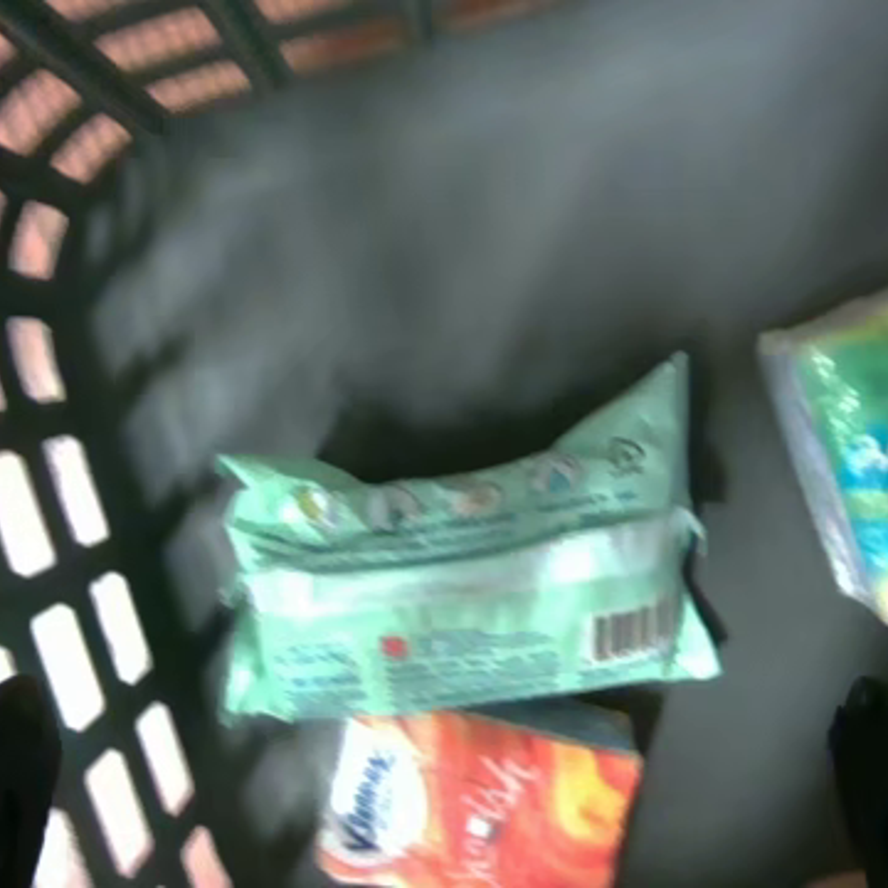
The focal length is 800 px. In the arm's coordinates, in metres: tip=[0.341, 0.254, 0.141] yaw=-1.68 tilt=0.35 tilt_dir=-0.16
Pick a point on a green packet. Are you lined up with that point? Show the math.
Green packet: pixel (462, 590)
Going straight down, the gripper lands at: (425, 556)
Offset right in the image ≈ 0.008 m
Offset up in the image ≈ -0.008 m
Image right, in the arm's axes = (cos(yaw), sin(yaw)) = (cos(-1.68), sin(-1.68)) = (-0.109, -0.994)
Image up, in the arm's axes = (-sin(yaw), cos(yaw)) = (0.994, -0.109)
Move = offset right · image right + offset up · image up = 0.008 · (-0.109, -0.994) + (-0.008) · (0.994, -0.109) = (-0.009, -0.007) m
New position = tip + move = (0.341, 0.254) + (-0.009, -0.007) = (0.332, 0.247) m
Length of the move = √((-0.009)² + (-0.007)²) = 0.011 m
Lined up (within 0.02 m)? 0.011 < 0.02, so yes
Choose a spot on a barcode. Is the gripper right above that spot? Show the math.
Barcode: pixel (637, 630)
Going straight down, the gripper lands at: (425, 556)
Offset right in the image ≈ 0.050 m
Offset up in the image ≈ -0.020 m
Image right, in the arm's axes = (cos(yaw), sin(yaw)) = (cos(-1.68), sin(-1.68)) = (-0.109, -0.994)
Image up, in the arm's axes = (-sin(yaw), cos(yaw)) = (0.994, -0.109)
Move = offset right · image right + offset up · image up = 0.050 · (-0.109, -0.994) + (-0.020) · (0.994, -0.109) = (-0.025, -0.048) m
New position = tip + move = (0.341, 0.254) + (-0.025, -0.048) = (0.316, 0.206) m
Length of the move = √((-0.025)² + (-0.048)²) = 0.054 m
Lined up (within 0.02 m)? 0.054 ≥ 0.02, so no
